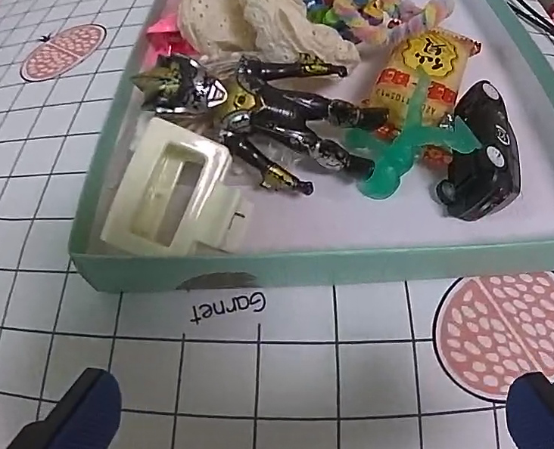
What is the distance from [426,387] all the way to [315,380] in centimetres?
4.0

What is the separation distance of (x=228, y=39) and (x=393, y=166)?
102 millimetres

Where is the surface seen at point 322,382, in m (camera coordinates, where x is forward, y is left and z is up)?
(0.157, -0.016, -0.056)

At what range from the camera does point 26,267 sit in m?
0.192

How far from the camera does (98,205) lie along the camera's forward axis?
182 mm

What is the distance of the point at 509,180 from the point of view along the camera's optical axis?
16.7cm

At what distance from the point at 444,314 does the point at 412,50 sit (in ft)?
0.437

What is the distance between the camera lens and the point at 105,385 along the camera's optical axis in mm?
96

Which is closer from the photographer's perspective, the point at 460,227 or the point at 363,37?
the point at 460,227

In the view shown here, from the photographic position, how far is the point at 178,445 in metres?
0.146

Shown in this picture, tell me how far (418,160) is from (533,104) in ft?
0.296

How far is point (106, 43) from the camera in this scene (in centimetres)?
29.4

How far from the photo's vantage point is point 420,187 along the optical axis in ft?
0.658

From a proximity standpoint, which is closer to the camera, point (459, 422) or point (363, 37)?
point (459, 422)

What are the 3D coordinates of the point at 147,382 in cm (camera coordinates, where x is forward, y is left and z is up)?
(16.0, 4.8, -5.8)

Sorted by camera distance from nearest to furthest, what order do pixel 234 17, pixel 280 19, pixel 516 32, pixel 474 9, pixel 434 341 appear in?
pixel 434 341 < pixel 280 19 < pixel 234 17 < pixel 516 32 < pixel 474 9

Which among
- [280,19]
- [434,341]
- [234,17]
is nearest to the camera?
[434,341]

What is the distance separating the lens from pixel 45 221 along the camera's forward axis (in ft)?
0.674

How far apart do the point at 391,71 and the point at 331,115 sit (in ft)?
0.163

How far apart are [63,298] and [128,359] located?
0.139 ft

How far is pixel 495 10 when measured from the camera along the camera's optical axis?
26.4cm

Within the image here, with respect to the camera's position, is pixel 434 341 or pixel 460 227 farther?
pixel 460 227

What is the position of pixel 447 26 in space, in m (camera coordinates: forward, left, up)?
(0.284, -0.115, 0.137)
